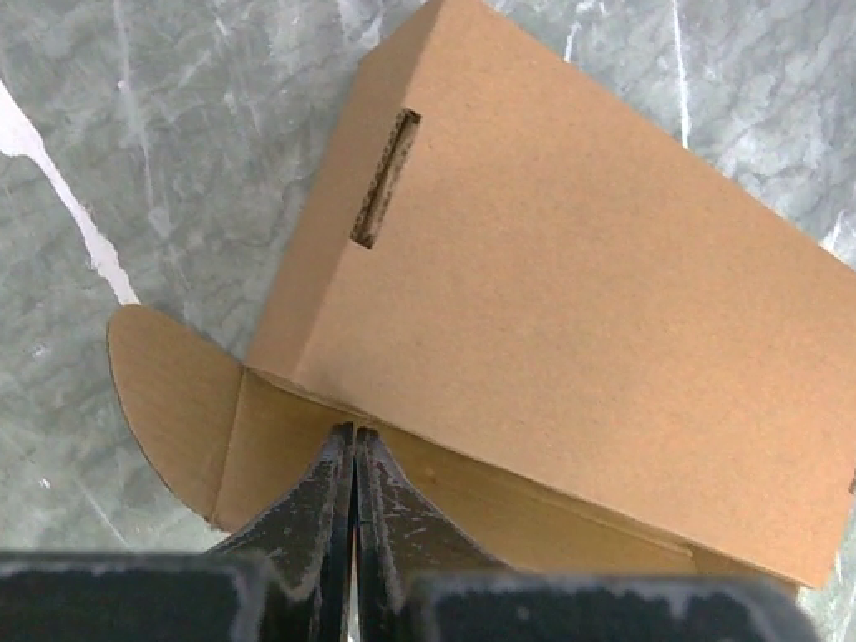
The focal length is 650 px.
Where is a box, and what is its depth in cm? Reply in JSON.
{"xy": [622, 372], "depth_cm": 15.7}
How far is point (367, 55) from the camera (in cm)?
17.3
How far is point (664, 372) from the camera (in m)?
0.163
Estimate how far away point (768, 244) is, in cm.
17.3
